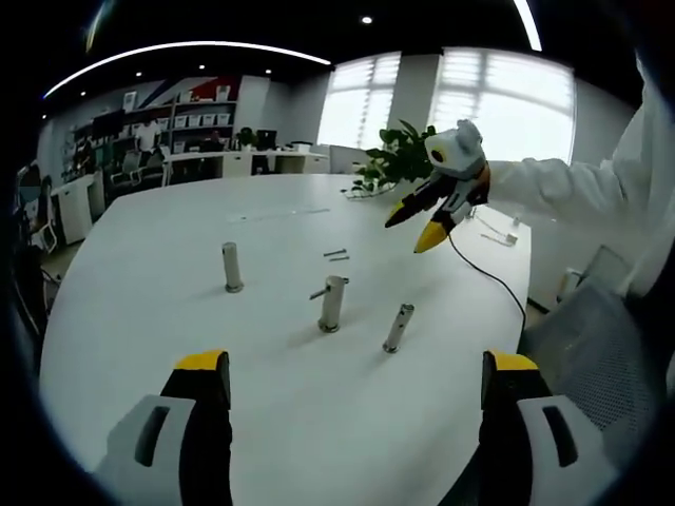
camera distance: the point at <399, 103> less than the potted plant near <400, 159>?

No.

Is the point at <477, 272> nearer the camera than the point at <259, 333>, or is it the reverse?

The point at <259, 333>.

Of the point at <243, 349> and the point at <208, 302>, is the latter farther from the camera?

Yes.

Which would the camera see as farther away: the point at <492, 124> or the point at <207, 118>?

The point at <207, 118>.

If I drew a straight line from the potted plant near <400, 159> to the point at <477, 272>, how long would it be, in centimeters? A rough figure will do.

56 cm.

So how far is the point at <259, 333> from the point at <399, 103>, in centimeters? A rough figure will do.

316 cm.

